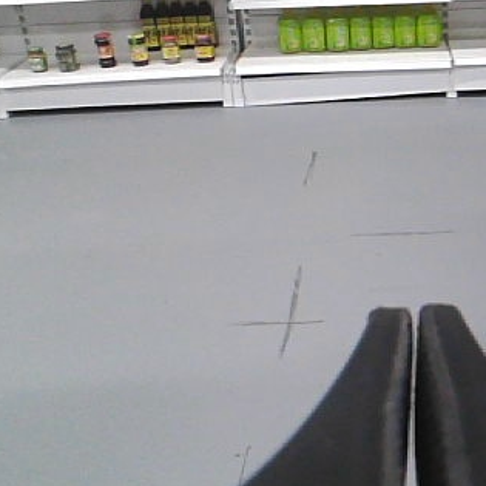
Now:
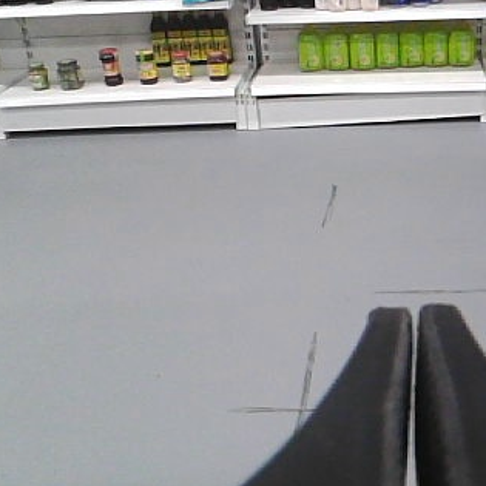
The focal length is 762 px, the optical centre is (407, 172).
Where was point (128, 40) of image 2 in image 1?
[120, 27]
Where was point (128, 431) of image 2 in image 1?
[144, 341]
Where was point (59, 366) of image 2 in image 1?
[79, 296]
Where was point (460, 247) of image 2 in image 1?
[426, 199]
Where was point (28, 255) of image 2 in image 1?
[41, 212]
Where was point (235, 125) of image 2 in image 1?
[222, 103]
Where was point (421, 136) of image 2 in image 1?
[393, 110]
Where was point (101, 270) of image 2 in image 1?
[108, 223]
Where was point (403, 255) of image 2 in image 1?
[376, 206]
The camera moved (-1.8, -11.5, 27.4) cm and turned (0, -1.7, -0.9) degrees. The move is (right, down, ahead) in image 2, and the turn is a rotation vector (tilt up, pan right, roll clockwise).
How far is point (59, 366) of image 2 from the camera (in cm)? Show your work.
Same point in image 1: (79, 296)
Lens distortion: small
With the camera's turn undone = (79, 296) rotated by (0, 1.7, 0.9) degrees = (104, 290)
Disparity in y = 290 − 366 = -76 px
Pixels from centre = 290 − 172 = 118 px
Depth = (focal length × move down − pixels from centre × move ahead) ÷ disparity = (762 × (-11.5) − 118 × 27.4) ÷ (-76) = (-8763 − 3233.2) ÷ (-76) = -11996.2 ÷ (-76) = 157.8 cm
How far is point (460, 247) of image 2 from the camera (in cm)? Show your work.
Same point in image 1: (426, 199)
Lens distortion: small
With the camera's turn undone = (426, 199) rotated by (0, 1.7, 0.9) degrees = (448, 200)
Disparity in y = 200 − 247 = -47 px
Pixels from centre = 200 − 172 = 28 px
Depth = (focal length × move down − pixels from centre × move ahead) ÷ disparity = (762 × (-11.5) − 28 × 27.4) ÷ (-47) = (-8763 − 767.2) ÷ (-47) = -9530.2 ÷ (-47) = 202.8 cm
